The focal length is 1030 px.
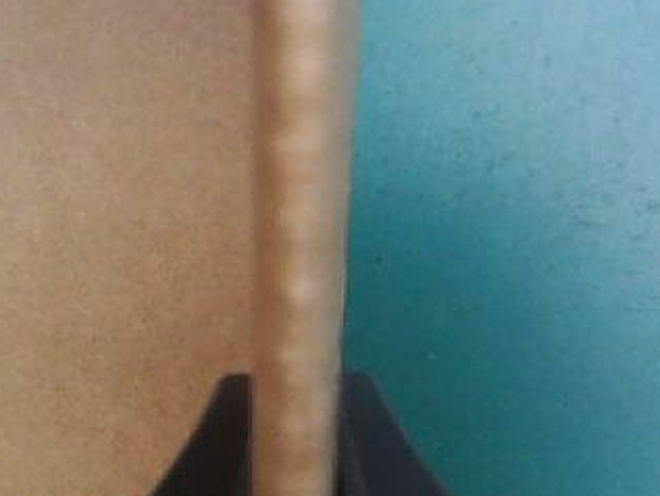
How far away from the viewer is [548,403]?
323 millimetres

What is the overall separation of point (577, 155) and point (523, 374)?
70 millimetres

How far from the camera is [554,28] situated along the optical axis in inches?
12.93

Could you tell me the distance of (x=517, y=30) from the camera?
13.05 inches

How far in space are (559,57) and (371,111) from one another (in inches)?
2.46

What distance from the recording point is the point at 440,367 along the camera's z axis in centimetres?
33.2

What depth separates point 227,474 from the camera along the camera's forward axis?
0.10 meters

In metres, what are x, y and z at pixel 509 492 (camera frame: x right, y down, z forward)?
(0.055, 0.075, 0.325)

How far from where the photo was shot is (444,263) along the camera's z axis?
13.14 inches

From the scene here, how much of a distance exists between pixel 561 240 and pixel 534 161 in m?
0.03

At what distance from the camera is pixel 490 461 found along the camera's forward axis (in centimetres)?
32.7

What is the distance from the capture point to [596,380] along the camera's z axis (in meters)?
0.32

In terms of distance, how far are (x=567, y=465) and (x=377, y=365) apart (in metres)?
0.06

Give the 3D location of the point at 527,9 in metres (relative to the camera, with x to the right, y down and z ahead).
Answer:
(0.064, -0.077, 0.331)

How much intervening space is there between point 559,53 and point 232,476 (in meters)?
0.26

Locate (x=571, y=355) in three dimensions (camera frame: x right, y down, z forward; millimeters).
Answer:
(74, 33, 322)

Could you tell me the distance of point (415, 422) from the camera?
1.093 ft
